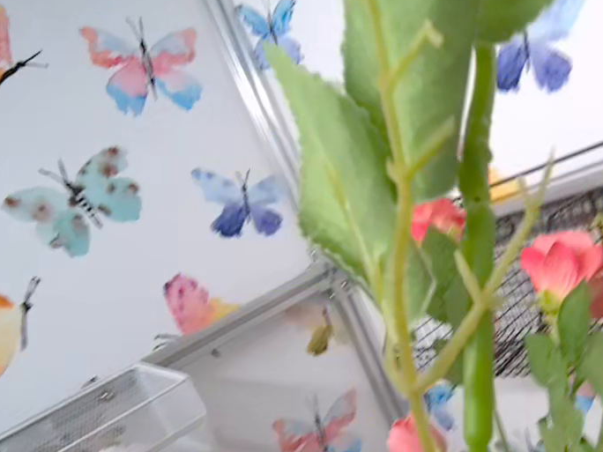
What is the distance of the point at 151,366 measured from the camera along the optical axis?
0.784 m

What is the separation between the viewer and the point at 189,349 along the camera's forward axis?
816mm

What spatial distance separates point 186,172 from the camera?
2.947 ft

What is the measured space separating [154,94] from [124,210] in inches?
6.07

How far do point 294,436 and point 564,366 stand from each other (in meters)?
0.567

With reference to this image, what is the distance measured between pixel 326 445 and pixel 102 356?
333 mm

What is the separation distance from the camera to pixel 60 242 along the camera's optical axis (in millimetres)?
817

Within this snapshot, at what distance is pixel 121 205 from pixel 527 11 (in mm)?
812

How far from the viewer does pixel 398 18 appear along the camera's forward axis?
0.077 meters

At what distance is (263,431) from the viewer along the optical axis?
0.879m

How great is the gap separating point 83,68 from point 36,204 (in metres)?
0.173

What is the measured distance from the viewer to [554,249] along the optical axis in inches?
16.25

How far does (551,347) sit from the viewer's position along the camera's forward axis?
1.378ft

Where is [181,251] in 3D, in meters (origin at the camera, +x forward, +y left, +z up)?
(0.876, 0.150, -0.036)

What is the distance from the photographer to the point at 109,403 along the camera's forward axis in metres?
0.758

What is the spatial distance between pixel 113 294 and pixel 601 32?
642 mm

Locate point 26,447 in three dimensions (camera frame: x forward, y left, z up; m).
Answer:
(0.702, 0.274, -0.220)

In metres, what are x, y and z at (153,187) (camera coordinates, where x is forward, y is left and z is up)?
(0.875, 0.181, 0.044)
